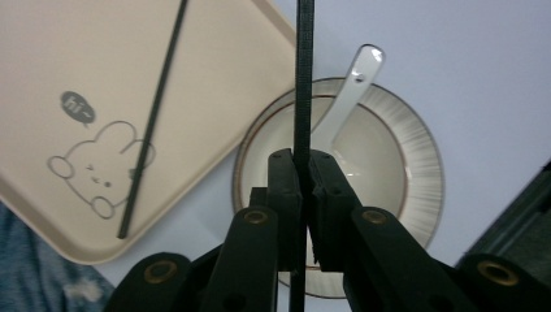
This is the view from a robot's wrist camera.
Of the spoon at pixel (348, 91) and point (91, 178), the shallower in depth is the spoon at pixel (348, 91).
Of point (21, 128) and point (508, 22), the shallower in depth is point (21, 128).
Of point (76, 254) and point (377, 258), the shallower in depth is point (377, 258).
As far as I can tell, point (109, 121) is 24 cm from the camera.
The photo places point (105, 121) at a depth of 24 cm.
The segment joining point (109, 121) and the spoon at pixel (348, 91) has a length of 19 cm.
